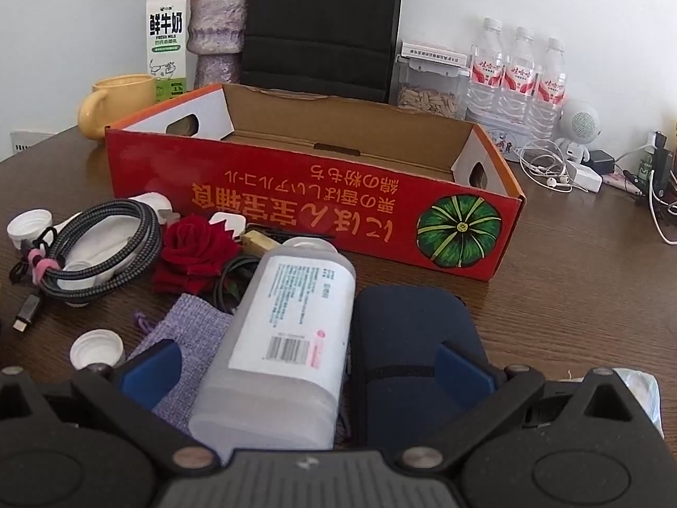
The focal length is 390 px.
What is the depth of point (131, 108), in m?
0.47
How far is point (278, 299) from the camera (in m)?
0.13
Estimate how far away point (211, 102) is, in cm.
44.4
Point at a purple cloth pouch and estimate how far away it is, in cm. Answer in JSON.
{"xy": [193, 323], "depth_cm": 18.6}
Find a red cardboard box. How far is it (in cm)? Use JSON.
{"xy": [403, 186], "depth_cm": 24.7}
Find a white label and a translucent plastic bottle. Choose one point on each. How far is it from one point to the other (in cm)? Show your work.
White label: at (296, 332), depth ≈ 12.1 cm
Translucent plastic bottle: at (546, 105), depth ≈ 55.9 cm
Gap across the image ≈ 50.6 cm
Depth gap = 55.9 - 12.1 = 43.8 cm
Total distance = √(gap across the image² + depth gap²) = √(50.6² + 43.8²) = 66.9 cm
